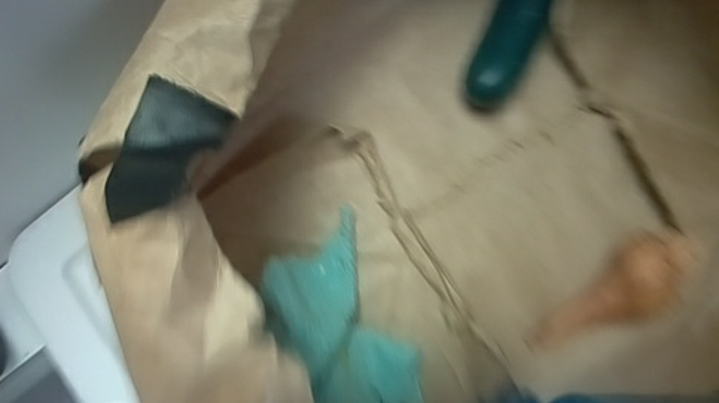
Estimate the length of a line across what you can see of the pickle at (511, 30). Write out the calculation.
Physical size ≈ 2.2 cm
Edges: (490, 22), (540, 42)
Size in pixels = √((540 − 490)² + (42 − 22)²) = 54 px
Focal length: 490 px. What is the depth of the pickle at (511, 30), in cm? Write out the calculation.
Depth = focal length × physical size ÷ size in pixels = 490 × 2.2 ÷ 54 = 20.0 cm
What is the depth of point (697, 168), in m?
0.20
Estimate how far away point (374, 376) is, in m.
0.21
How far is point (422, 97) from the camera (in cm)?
21.2
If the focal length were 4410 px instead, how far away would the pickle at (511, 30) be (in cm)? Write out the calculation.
Depth = focal length × physical size ÷ size in pixels = 4410 × 2.2 ÷ 54 = 179.7 cm
